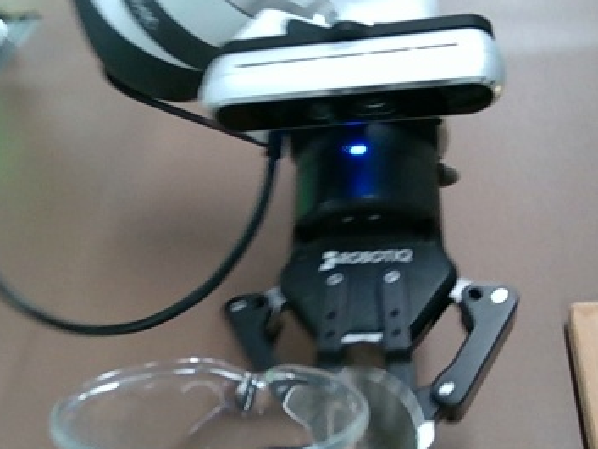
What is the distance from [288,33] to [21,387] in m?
0.334

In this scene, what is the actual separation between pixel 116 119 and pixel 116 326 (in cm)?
26.6

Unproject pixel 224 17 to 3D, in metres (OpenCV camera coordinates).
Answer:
(-0.034, -0.095, 0.305)

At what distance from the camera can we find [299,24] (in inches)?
10.36

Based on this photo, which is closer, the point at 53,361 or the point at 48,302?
the point at 53,361

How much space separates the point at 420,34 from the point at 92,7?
0.181 meters

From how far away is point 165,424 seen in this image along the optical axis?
0.598 ft

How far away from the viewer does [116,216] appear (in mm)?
562

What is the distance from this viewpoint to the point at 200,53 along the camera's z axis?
0.322m

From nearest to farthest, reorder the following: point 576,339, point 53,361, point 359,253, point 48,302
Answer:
point 359,253 < point 576,339 < point 53,361 < point 48,302

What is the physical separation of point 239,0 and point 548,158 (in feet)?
0.997

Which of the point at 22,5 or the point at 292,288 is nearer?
the point at 292,288

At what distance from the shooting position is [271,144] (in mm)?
301

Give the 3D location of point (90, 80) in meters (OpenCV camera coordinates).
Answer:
(-0.230, -0.159, 0.725)

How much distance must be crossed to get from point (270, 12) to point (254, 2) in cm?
1.2

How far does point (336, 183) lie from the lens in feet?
0.888

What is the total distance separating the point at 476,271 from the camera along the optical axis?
44.6cm

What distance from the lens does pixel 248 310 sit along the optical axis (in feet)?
0.972

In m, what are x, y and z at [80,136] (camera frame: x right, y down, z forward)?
(-0.219, -0.088, 0.654)

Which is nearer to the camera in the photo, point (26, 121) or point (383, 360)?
point (383, 360)

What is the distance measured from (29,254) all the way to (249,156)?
206 mm

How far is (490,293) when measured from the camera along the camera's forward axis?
10.37 inches

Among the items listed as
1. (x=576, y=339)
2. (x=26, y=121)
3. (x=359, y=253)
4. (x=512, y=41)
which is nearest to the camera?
(x=359, y=253)
